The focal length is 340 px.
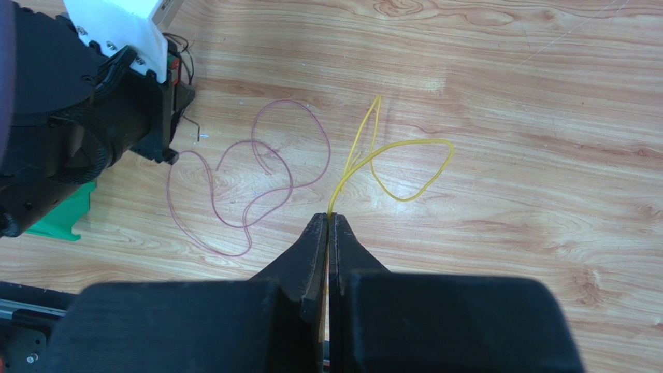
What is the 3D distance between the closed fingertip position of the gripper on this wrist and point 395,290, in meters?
0.116

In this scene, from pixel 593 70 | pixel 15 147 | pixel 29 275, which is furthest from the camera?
pixel 29 275

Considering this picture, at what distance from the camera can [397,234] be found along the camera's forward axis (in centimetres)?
35.1

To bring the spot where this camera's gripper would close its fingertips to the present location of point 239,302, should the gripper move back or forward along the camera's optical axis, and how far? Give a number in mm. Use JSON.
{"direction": "back", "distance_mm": 116}

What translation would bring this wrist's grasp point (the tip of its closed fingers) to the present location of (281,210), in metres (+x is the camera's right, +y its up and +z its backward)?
(-0.048, -0.010, -0.209)

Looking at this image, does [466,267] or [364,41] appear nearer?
[364,41]

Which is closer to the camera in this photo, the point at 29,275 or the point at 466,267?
the point at 466,267

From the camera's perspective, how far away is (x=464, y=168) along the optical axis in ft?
1.096

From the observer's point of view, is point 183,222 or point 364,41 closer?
point 364,41

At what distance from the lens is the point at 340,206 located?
352 millimetres

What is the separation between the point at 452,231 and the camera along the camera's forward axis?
0.346 m

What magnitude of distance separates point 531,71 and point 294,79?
228 mm

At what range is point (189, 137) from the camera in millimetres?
354

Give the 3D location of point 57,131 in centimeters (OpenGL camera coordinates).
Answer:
(-14.1, 2.8, -17.3)

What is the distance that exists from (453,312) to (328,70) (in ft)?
1.063

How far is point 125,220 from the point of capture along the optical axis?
1.235 ft

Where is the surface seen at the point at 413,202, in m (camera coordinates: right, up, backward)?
(0.089, -0.017, -0.344)

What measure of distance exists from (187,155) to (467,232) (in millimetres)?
306

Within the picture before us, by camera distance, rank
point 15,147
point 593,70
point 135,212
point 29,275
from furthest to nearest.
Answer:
point 29,275 > point 135,212 > point 593,70 > point 15,147

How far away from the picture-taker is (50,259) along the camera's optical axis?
393mm

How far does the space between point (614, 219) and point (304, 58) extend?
0.348 meters

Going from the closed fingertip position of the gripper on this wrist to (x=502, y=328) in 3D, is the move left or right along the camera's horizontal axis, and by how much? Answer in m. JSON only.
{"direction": "right", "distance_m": 0.017}

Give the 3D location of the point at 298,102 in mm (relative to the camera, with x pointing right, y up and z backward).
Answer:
(-29, 84, -338)

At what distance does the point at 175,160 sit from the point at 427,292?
0.931 ft

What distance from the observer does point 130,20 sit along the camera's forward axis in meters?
0.190

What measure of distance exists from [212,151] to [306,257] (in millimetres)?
290

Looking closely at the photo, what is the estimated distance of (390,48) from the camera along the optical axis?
32.2cm
